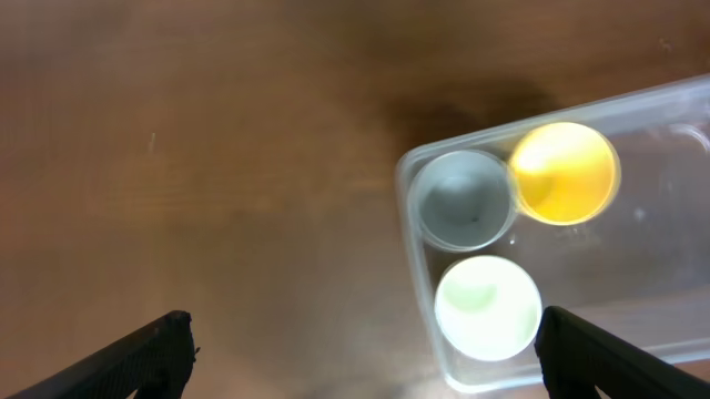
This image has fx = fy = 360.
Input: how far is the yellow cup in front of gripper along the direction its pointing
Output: around 21.2 cm
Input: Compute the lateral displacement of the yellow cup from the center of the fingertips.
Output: right: 17.5 cm
